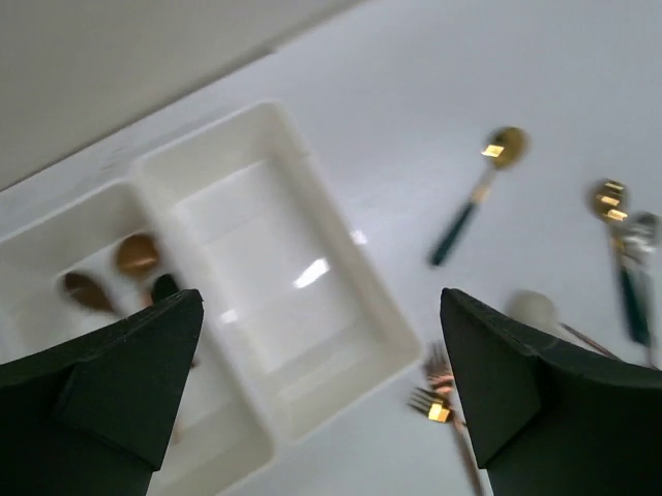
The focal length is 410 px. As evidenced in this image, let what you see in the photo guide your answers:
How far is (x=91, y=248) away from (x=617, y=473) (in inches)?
17.46

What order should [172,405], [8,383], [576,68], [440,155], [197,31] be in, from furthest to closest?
[576,68] → [440,155] → [197,31] → [172,405] → [8,383]

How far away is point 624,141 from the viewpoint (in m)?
0.48

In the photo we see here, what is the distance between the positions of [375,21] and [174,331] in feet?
1.58

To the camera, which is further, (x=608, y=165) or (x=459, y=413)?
(x=608, y=165)

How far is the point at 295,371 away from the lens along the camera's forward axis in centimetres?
40.7

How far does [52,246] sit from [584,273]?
21.45 inches

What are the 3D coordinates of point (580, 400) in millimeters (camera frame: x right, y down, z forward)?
(40, 24, 65)

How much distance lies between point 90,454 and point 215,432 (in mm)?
342

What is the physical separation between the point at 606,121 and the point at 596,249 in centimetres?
16.2

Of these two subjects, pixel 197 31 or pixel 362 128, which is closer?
pixel 197 31

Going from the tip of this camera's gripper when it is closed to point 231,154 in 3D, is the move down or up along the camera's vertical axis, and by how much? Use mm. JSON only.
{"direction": "up", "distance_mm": 115}

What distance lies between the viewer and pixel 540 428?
0.08 m

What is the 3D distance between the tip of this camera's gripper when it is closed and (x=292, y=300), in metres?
0.27

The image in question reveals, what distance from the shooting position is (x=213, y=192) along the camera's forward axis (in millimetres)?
429

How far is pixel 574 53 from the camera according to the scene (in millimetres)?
499

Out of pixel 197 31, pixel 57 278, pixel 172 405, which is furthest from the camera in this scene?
pixel 57 278

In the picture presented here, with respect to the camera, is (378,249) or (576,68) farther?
(576,68)

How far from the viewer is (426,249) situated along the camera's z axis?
0.44 metres

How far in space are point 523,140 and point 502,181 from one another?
0.06 m

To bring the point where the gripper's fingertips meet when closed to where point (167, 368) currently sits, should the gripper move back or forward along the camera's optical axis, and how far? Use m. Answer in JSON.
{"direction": "back", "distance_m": 0.028}

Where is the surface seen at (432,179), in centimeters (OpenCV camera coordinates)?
(11.2, -8.4, 45.6)

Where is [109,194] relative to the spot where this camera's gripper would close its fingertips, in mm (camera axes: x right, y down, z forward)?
(-186, -67, 193)

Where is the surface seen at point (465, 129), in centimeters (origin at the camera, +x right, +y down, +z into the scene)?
(15.4, -14.5, 47.0)

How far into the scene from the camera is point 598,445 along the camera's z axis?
0.06 m

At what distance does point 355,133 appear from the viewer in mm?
458

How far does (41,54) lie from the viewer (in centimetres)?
30.5
